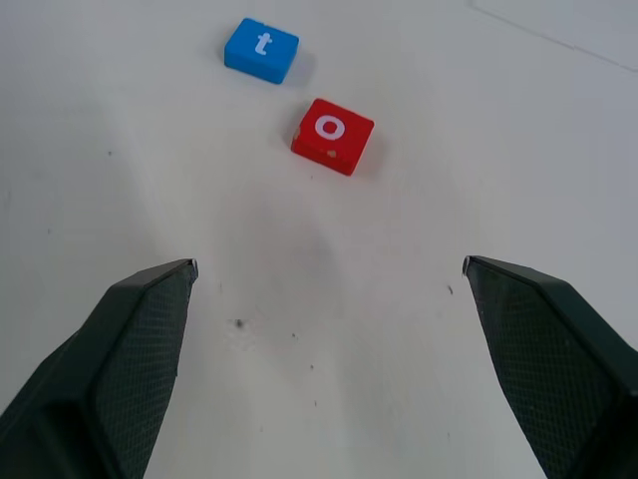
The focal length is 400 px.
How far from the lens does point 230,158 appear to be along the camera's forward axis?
18.5 centimetres

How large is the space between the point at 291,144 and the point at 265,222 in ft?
0.149

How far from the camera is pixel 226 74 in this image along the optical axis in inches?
8.21

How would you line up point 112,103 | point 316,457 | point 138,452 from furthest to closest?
point 112,103 > point 316,457 > point 138,452

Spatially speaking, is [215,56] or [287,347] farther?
[215,56]

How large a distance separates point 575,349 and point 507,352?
0.021 meters

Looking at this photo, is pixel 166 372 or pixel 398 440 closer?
pixel 166 372

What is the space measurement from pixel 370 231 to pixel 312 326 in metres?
0.054

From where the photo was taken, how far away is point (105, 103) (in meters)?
0.185

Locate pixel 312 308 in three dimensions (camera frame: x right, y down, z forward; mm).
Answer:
(0, 28, 162)

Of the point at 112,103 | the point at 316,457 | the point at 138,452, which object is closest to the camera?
the point at 138,452

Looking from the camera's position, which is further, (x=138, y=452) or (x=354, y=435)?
(x=354, y=435)

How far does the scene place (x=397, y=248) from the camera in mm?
182

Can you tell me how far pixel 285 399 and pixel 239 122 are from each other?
131 mm

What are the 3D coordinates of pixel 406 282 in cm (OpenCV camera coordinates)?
(4.1, 1.9, 17.5)

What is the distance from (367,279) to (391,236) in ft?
0.087

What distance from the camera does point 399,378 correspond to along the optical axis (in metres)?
0.155

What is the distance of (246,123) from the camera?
0.197 m

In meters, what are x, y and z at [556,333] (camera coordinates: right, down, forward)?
(0.042, 0.016, 0.067)

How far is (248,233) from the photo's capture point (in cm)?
17.1

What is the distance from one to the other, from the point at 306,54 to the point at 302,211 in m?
0.105

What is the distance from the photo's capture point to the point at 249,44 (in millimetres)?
197

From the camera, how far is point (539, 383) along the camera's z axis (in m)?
0.071
